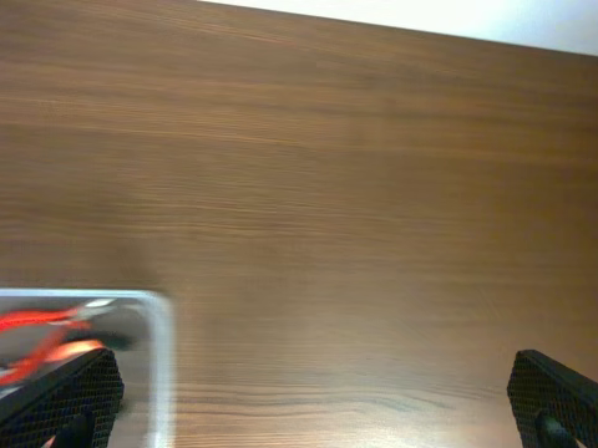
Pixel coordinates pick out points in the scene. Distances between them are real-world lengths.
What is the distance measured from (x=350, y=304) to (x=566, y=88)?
384 mm

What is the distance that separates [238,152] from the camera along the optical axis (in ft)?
1.366

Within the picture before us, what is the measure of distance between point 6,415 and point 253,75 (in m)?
0.407

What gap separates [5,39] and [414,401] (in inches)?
21.34

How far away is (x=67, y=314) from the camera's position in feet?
1.228

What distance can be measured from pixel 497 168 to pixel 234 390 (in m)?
0.377

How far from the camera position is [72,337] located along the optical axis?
374 millimetres

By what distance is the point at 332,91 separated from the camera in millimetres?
439

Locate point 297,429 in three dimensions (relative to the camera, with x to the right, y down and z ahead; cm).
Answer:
(-0.1, 20.3, 39.8)

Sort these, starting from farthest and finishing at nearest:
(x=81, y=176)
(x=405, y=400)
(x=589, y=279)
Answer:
(x=589, y=279) > (x=405, y=400) > (x=81, y=176)

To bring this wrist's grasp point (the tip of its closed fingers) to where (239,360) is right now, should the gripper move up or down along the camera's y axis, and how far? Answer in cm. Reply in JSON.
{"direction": "down", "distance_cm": 9.8}

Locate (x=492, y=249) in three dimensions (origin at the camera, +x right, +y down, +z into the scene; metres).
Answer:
(0.220, 0.029, 0.450)

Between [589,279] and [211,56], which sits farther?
[589,279]

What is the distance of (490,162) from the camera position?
461 millimetres

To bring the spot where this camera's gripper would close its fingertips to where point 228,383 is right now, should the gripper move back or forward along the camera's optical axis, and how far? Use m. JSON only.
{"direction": "forward", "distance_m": 0.297}

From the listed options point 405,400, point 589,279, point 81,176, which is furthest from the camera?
point 589,279

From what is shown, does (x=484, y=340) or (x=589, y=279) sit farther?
(x=589, y=279)

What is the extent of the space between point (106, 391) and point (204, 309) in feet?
1.021

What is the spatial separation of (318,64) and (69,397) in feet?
1.386

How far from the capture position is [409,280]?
0.431 metres

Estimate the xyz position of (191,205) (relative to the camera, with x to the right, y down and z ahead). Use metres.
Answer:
(-0.106, -0.018, 0.404)

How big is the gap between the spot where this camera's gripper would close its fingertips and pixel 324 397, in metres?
0.341

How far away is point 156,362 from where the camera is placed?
0.383 metres

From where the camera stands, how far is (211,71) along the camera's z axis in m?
0.420

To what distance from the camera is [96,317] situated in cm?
37.8

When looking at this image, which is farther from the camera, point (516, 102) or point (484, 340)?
point (516, 102)

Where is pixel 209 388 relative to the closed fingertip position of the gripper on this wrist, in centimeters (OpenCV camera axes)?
(-8.8, 12.3, 29.4)
